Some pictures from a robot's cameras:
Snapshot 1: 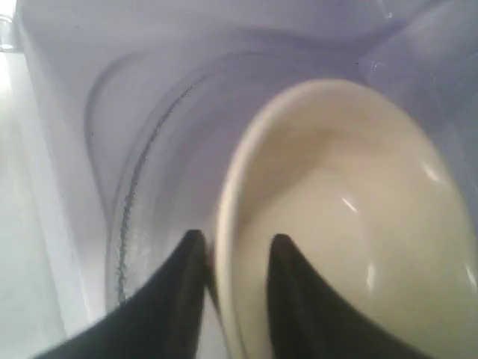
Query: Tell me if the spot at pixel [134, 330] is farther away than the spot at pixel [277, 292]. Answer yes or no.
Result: no
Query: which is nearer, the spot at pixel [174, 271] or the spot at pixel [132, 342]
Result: spot at pixel [132, 342]
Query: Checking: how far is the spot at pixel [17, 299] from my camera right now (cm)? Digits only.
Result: 14.7
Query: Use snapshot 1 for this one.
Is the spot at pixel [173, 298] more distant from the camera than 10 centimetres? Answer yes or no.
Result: no
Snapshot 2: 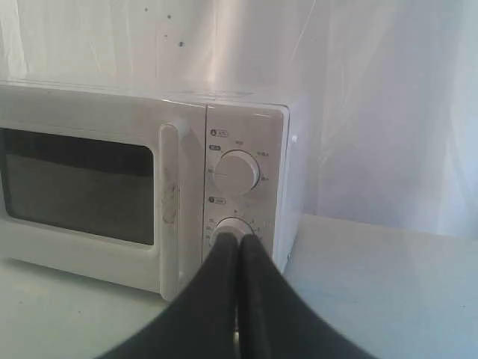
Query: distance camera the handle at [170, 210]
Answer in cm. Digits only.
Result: 38.2
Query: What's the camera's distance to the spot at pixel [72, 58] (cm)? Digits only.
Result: 93.6
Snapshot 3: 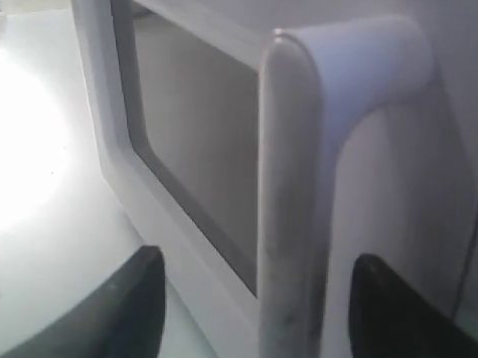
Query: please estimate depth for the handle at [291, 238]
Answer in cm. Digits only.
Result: 11.0
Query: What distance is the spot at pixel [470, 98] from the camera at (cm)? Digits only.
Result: 9.6
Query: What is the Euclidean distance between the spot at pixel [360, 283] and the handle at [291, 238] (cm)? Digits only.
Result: 1.8
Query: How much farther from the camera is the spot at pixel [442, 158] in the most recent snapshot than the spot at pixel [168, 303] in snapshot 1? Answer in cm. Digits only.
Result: 2.9
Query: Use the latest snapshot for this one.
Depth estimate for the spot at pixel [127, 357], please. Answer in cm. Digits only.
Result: 9.2
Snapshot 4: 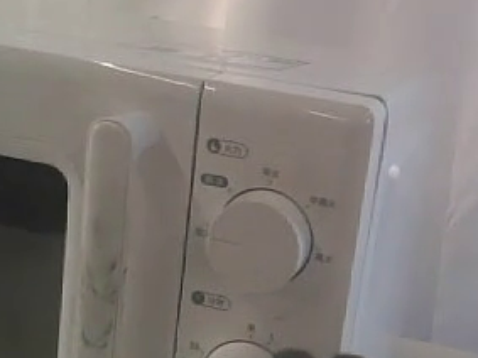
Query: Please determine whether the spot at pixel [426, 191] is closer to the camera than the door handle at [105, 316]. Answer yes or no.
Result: no
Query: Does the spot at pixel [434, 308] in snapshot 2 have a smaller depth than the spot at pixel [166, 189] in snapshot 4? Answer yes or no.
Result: no
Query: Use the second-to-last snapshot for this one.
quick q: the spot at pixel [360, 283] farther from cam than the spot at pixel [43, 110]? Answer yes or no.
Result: no
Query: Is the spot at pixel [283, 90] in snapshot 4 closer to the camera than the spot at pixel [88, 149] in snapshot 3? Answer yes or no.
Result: yes
